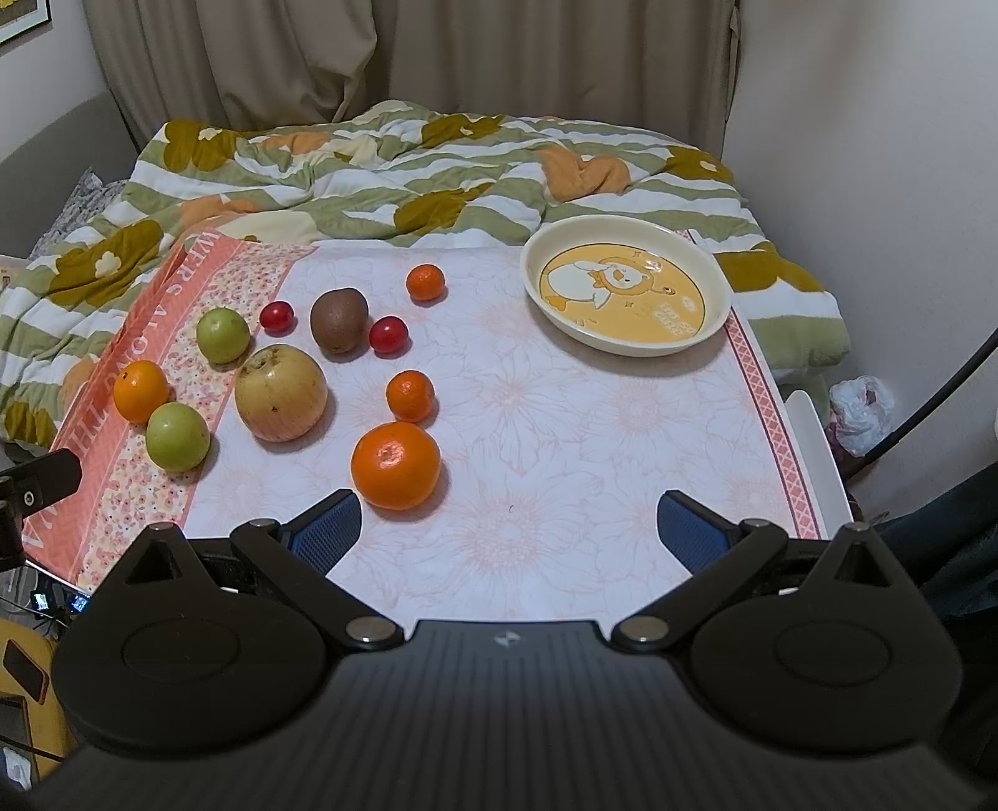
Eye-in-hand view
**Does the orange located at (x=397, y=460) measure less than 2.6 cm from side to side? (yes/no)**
no

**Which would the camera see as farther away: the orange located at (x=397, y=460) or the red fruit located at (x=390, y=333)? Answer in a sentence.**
In this photo, of the orange located at (x=397, y=460) and the red fruit located at (x=390, y=333), the more distant one is the red fruit.

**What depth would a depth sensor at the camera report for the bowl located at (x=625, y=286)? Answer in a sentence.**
In camera coordinates, the bowl located at (x=625, y=286) has a depth of 44.4 cm.

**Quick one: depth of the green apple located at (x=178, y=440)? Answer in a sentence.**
In camera coordinates, the green apple located at (x=178, y=440) has a depth of 28.6 cm.

